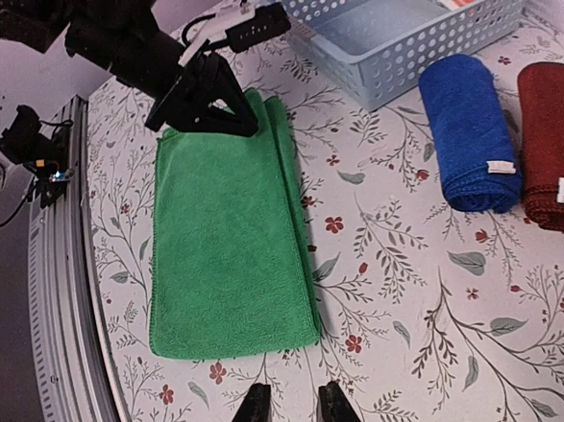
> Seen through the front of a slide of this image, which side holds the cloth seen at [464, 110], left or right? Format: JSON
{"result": "right"}
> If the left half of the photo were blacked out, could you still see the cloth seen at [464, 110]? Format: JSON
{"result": "yes"}
